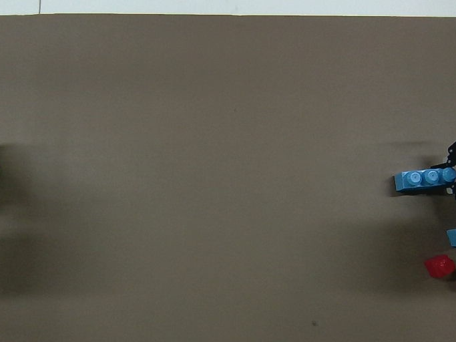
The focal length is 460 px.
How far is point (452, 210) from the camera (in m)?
0.85
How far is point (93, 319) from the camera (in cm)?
83.9
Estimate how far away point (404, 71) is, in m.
0.89
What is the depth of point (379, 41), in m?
0.90
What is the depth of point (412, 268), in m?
0.84
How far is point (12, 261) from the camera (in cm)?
84.3
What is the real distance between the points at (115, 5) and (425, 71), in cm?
62.2
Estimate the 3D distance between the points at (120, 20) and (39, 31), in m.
0.16
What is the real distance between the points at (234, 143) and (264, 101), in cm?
10.2
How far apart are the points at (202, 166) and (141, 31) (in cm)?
29.4
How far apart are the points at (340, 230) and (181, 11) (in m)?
0.53
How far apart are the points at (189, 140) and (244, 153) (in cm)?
10.8
